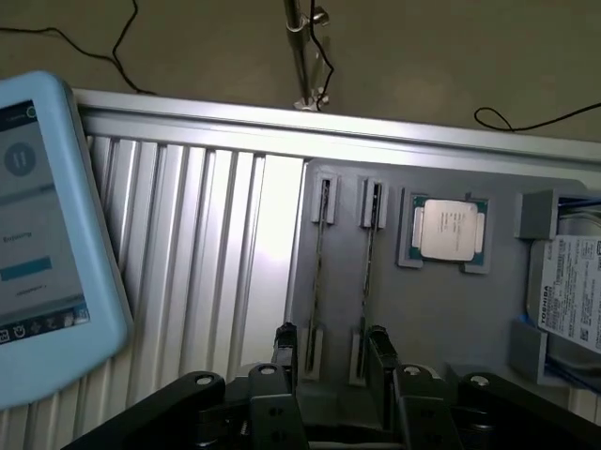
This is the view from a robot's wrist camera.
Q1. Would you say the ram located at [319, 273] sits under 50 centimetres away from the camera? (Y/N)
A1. Y

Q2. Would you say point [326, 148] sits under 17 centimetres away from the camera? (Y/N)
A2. N

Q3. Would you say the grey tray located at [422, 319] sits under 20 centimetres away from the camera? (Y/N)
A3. N

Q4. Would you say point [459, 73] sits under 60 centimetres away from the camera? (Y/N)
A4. N

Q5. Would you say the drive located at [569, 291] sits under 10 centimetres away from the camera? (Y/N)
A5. N

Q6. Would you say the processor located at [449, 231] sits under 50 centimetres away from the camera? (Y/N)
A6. Y

